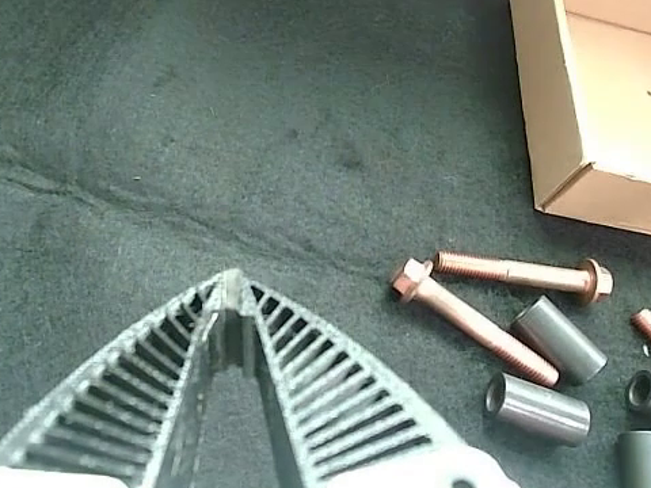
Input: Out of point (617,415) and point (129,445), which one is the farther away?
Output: point (617,415)
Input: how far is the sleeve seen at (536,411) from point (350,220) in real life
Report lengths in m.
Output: approximately 0.099 meters
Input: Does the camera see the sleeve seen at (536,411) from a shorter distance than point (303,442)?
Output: no
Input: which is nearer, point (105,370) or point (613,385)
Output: point (105,370)
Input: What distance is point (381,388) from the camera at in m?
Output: approximately 0.098 meters
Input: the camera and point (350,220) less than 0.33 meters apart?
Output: yes
